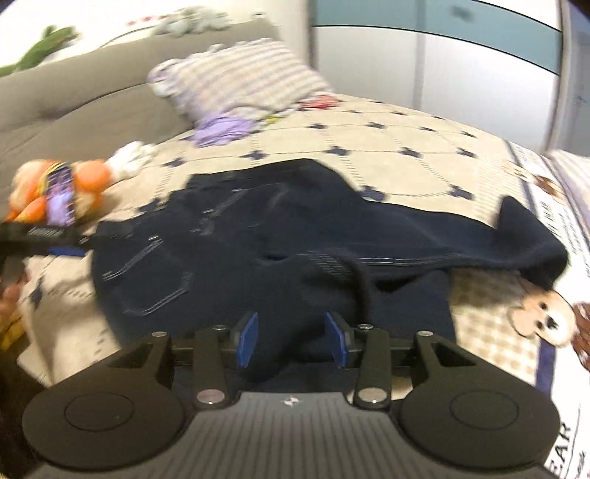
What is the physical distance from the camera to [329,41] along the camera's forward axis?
4.663 feet

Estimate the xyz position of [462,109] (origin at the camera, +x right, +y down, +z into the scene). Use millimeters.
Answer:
(980, -802, 1191)

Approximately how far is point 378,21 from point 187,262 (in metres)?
1.748

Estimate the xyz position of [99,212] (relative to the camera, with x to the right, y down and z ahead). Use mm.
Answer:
(-399, -80, 467)

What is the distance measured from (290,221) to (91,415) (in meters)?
0.322

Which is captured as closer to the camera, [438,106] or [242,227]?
[242,227]

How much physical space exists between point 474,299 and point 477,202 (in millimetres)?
274

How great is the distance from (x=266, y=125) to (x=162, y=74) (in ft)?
1.348

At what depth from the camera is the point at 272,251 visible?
31.6 centimetres

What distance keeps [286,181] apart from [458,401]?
39.6 cm

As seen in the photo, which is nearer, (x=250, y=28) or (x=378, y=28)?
(x=250, y=28)

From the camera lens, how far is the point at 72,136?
0.533 metres

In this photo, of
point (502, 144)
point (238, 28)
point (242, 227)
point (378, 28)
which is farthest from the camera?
point (378, 28)

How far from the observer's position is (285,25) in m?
1.304

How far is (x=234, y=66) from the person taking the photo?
2.523 ft

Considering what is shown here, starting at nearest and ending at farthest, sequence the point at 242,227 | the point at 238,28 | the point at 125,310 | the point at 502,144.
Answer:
the point at 125,310 → the point at 242,227 → the point at 502,144 → the point at 238,28

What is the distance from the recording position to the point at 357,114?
3.008 ft

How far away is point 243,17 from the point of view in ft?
3.428

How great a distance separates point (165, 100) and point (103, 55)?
28.6cm

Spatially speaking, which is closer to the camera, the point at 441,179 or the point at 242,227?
the point at 242,227

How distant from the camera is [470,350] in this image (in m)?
0.232

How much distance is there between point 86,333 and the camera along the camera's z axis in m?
0.255

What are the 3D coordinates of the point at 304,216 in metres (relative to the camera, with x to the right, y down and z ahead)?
(0.017, -0.045, 0.360)
